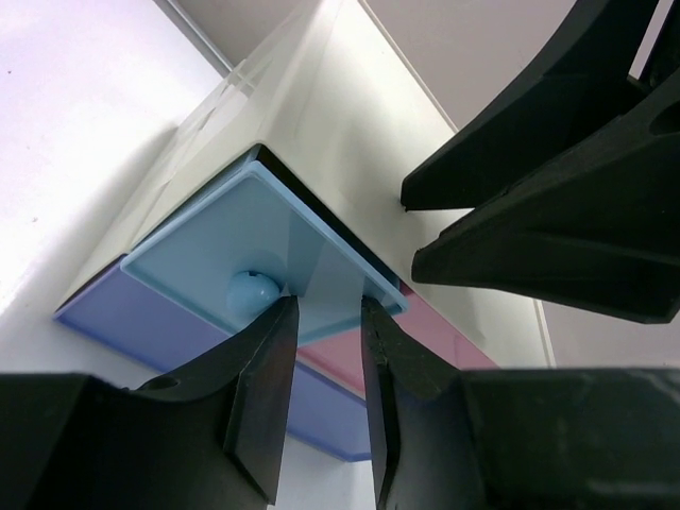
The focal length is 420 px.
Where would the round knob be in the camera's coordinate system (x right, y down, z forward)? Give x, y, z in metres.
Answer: (-0.030, 0.011, 0.137)
